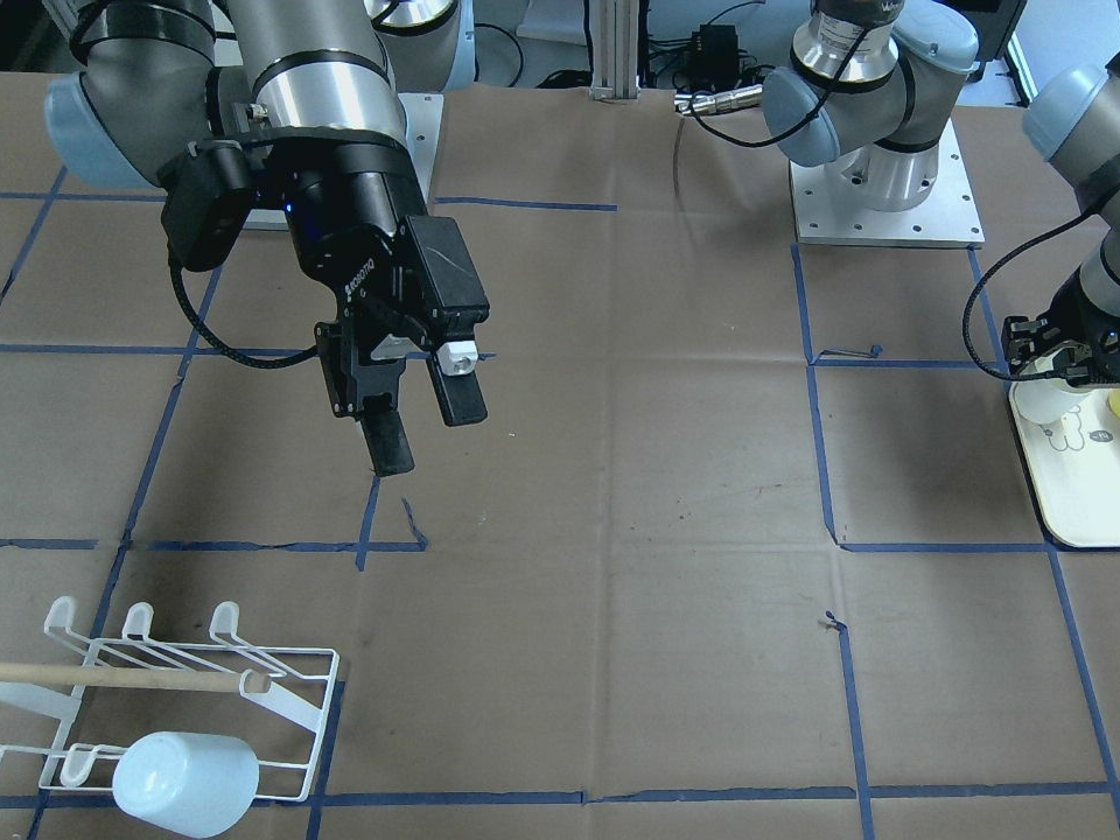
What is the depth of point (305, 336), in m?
0.966
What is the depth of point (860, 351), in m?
0.990
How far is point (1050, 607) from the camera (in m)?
0.839
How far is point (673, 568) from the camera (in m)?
0.846
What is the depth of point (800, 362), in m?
0.984
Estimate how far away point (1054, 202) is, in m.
1.143
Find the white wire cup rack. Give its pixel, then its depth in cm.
(117, 695), 75.4 cm
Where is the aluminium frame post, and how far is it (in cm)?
(615, 25), 109.2 cm
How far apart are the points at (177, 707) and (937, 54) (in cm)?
103.0
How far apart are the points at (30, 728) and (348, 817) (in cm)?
30.7
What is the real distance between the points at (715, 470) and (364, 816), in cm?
47.4
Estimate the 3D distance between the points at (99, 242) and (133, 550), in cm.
44.6
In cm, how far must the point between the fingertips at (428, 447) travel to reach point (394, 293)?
8.4
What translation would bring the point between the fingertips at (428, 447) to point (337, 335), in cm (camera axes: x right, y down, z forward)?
-7.0, -6.7, 4.8
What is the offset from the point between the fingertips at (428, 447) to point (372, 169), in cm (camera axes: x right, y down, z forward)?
-2.8, -15.0, -0.7
